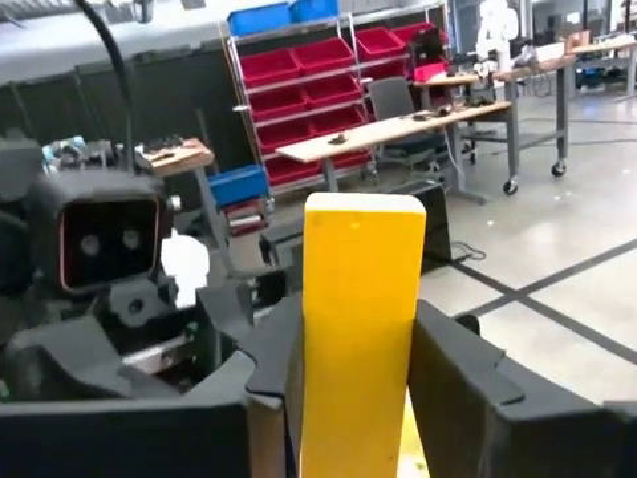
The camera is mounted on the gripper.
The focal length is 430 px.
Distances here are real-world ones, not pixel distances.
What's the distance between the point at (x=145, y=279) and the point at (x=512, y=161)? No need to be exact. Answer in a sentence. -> The Euclidean distance from the point at (x=145, y=279) to the point at (x=512, y=161) measures 3.8 metres.
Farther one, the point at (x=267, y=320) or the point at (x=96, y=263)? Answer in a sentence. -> Comparing the point at (x=96, y=263) and the point at (x=267, y=320), the more distant object is the point at (x=96, y=263).
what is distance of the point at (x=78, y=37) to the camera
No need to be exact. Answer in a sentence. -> Relative to the camera, the point at (x=78, y=37) sits at a depth of 4.1 metres.
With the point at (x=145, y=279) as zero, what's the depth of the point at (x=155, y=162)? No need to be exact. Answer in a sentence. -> Relative to the point at (x=145, y=279), the point at (x=155, y=162) is further back by 2.2 metres.
